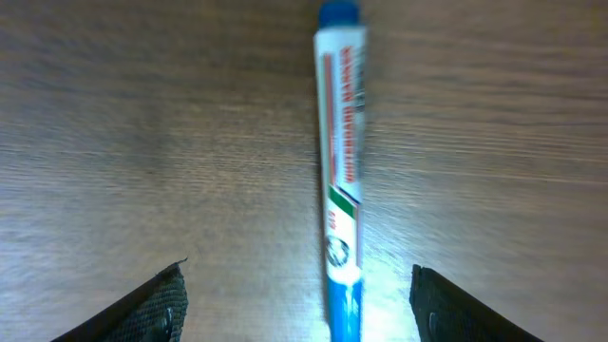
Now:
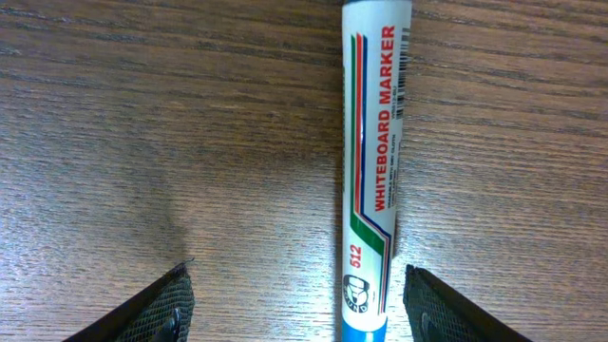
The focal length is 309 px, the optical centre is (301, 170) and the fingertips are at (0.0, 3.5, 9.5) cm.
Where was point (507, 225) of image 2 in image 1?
[458, 198]
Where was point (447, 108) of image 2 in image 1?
[401, 106]
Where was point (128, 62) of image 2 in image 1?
[155, 78]
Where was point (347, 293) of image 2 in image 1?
[328, 251]
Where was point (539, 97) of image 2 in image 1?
[470, 95]
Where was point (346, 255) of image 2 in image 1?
[327, 221]
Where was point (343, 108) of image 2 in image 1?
[319, 107]
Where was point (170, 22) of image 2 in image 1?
[184, 47]
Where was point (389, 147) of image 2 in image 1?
[352, 134]
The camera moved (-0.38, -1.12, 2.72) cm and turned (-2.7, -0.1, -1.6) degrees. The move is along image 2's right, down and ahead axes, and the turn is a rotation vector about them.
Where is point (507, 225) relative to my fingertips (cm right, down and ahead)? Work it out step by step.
Match in image 1: (458, 198)
Lens distortion: small
Corrected for the turn = (458, 198) rotated by (2.7, 0.1, 1.6) degrees = (457, 188)
Parallax in x = 457 - 507 = -50 px
Pixels from centre = 457 - 301 = 156 px
Depth = (focal length · move right - pixels from centre · move ahead) / parallax = (309 · (-0.38) - 156 · 2.72) / (-50) = (-117.42 - 424.32) / (-50) = -541.74 / (-50) = 10.8 cm
Right of the camera = (x - centre x) · depth / focal length = (507 - 301) · 10.8 / 309 = 7.2 cm
Down from the camera = (y - centre y) · depth / focal length = (225 - 170) · 10.8 / 309 = 1.9 cm
Offset = (right, down, depth) - fingertips = (7.2, 1.9, 10.8) - (0.0, 3.5, 9.5) = (7.2, -1.6, 1.3) cm
Between the fingers? no
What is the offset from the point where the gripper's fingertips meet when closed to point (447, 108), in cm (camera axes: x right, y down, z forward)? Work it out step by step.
Match in image 1: (401, 106)
Lens distortion: small
Corrected for the turn = (401, 106) rotated by (2.7, 0.1, 1.6) degrees = (405, 93)
Parallax in x = 405 - 447 = -42 px
Pixels from centre = 405 - 301 = 104 px
Depth = (focal length · move right - pixels from centre · move ahead) / parallax = (309 · (-0.38) - 104 · 2.72) / (-42) = (-117.42 - 282.88) / (-42) = -400.3 / (-42) = 9.5 cm
Right of the camera = (x - centre x) · depth / focal length = (447 - 301) · 9.5 / 309 = 4.5 cm
Down from the camera = (y - centre y) · depth / focal length = (108 - 170) · 9.5 / 309 = -1.9 cm
Offset = (right, down, depth) - fingertips = (4.5, -1.9, 9.5) - (0.0, 3.5, 9.5) = (4.5, -5.4, 0.0) cm
Between the fingers? no
